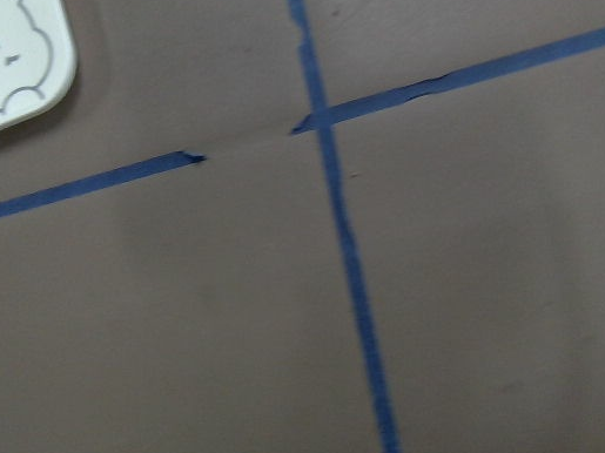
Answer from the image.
How far away does pixel (463,326) sit from the point where this was shot? That's 300 mm.
Depth to pixel (470,205), please. Around 303 mm.
Tell me how far into the scene pixel (437,137) sits, measured from the camera. That's 308 mm.
How much distance separates the camera from pixel (250,44)? Close to 329 mm.
If I'm looking through this camera, how far away is pixel (370,265)? Approximately 310 mm.
Less than 200 mm between the lens and pixel (259,169)? No.
